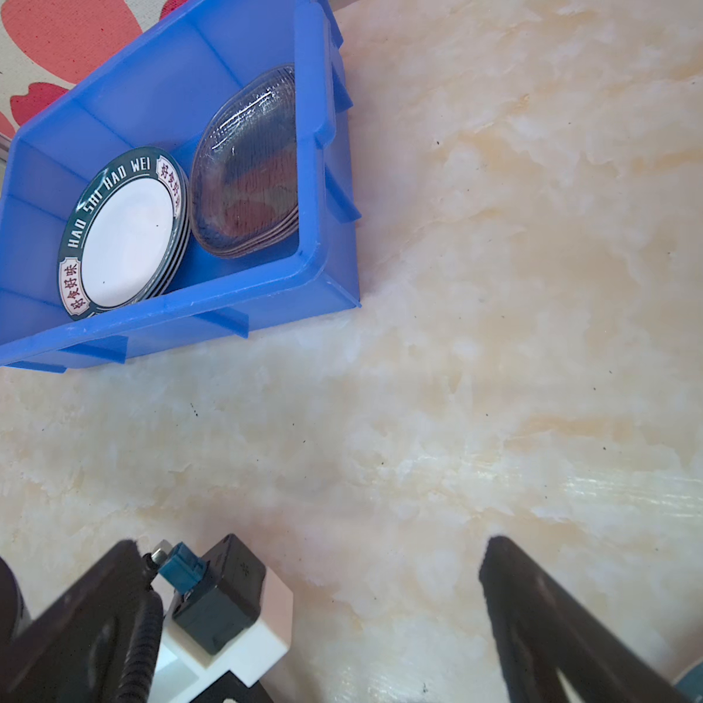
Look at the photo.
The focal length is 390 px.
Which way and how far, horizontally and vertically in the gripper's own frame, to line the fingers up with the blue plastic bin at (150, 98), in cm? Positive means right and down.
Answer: -14.9, -10.8
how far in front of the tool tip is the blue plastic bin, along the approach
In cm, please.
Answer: 37.1
